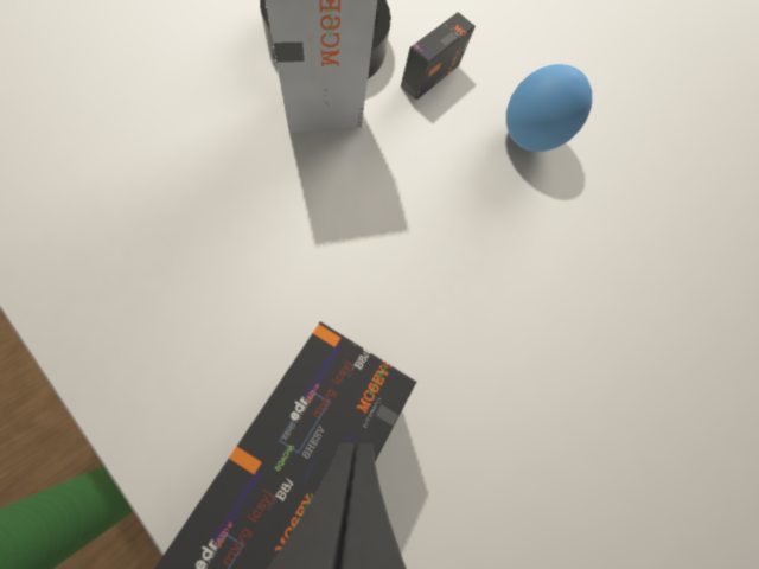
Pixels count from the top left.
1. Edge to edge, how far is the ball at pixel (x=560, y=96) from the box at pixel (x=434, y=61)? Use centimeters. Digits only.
5.6
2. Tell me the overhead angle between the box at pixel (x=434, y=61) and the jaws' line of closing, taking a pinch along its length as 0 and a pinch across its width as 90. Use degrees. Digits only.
49
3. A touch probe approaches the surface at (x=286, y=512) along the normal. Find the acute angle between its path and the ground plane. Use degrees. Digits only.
90
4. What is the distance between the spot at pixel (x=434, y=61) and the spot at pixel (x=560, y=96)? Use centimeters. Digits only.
9.1
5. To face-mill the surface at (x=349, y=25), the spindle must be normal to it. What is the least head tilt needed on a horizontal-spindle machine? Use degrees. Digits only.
0
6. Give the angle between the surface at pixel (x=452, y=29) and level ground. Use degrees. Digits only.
0
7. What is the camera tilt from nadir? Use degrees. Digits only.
18
